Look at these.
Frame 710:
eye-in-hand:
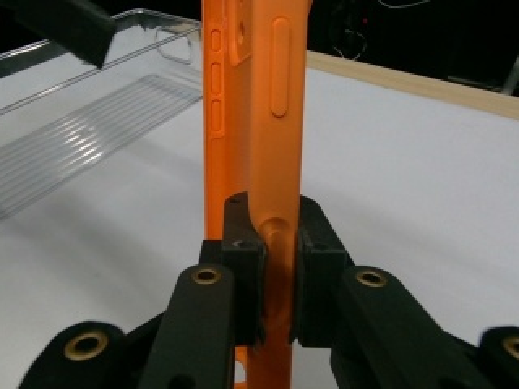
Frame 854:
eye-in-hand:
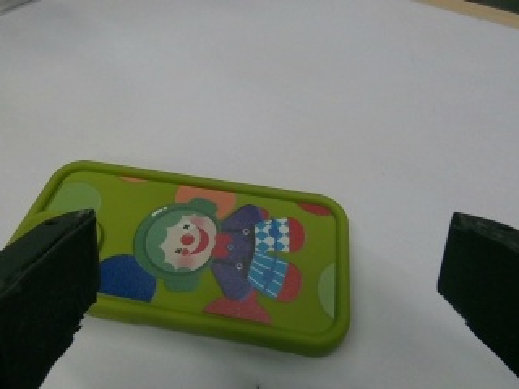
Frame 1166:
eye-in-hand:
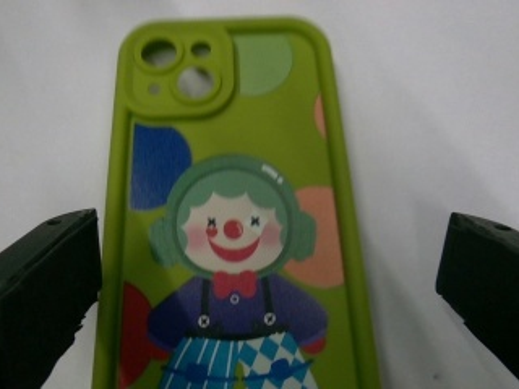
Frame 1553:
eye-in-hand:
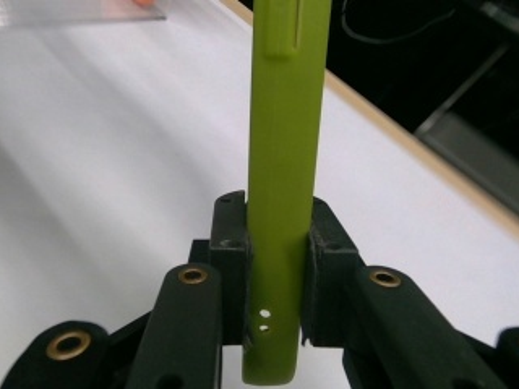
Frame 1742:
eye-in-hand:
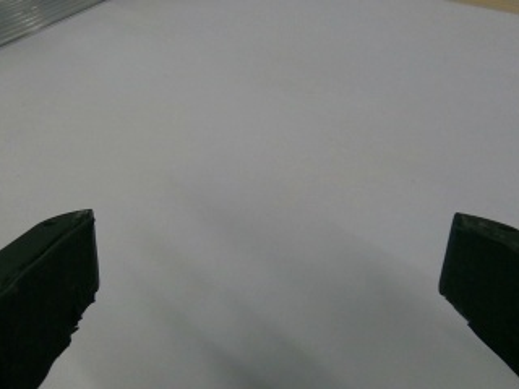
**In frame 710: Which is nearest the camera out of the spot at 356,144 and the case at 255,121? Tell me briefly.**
The case at 255,121 is nearer the lens.

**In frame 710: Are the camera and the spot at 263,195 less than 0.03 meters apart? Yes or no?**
no

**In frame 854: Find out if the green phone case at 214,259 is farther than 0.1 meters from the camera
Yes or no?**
yes

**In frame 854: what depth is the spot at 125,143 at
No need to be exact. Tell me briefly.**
Its depth is about 0.21 meters.

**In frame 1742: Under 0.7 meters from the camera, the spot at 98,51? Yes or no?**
yes

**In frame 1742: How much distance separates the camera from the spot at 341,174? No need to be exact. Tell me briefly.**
It's roughly 0.20 meters from the lens.

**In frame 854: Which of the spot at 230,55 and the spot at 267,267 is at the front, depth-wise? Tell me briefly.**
The closer one is the spot at 267,267.

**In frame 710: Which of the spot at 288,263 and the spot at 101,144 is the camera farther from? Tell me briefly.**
The spot at 101,144 is farther.

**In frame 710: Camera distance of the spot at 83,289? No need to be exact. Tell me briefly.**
0.20 meters or so.

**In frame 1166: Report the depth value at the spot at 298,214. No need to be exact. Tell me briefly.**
Roughly 0.11 meters.

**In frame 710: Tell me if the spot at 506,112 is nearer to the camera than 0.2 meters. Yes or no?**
no

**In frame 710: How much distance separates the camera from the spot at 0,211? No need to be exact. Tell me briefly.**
It's about 0.25 meters away.

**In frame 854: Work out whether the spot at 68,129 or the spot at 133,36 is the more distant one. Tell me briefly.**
The spot at 133,36, it's more distant.

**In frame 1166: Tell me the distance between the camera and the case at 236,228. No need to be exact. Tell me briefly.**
It's 0.11 meters away.

